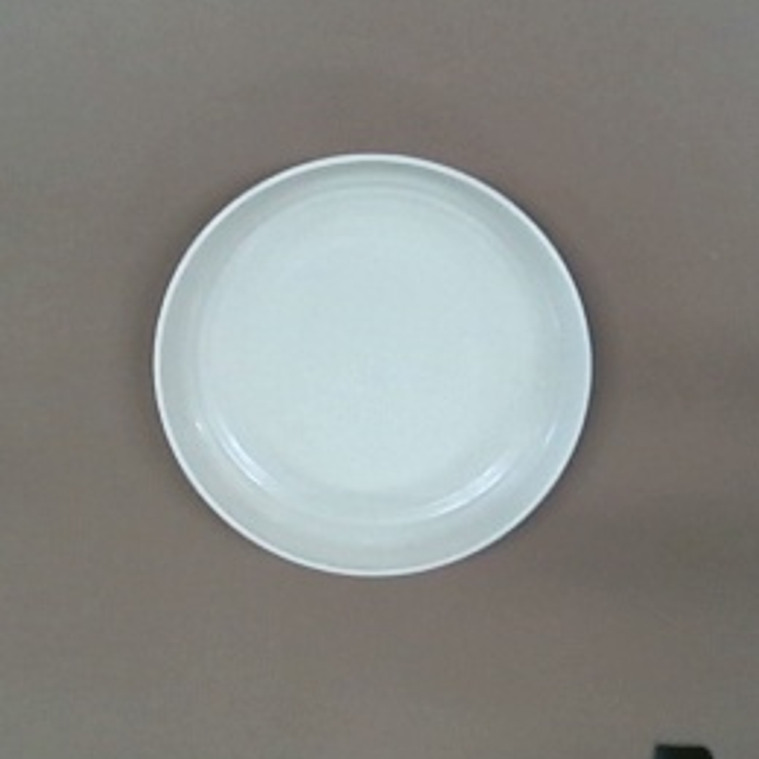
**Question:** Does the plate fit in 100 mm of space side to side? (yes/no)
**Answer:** no

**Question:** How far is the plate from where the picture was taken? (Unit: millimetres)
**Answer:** approx. 532 mm

